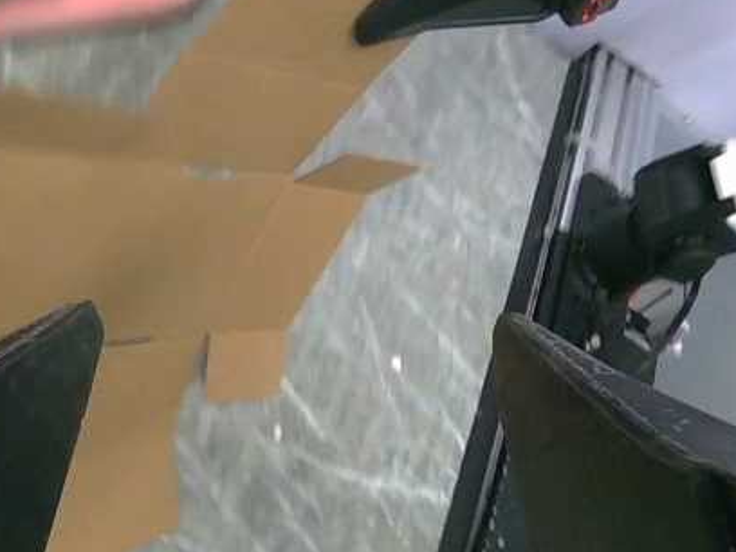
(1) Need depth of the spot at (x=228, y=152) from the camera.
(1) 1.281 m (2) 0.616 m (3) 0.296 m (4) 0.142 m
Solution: 3
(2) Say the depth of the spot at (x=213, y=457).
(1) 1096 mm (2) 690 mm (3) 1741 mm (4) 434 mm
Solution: 4
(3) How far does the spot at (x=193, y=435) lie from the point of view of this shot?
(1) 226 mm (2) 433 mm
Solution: 2
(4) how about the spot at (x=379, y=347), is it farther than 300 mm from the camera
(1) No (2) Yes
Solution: 2
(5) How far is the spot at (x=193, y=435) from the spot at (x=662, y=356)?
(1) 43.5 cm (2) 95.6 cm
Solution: 1
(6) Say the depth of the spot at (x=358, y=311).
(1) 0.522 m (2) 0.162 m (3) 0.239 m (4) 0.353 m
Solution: 1
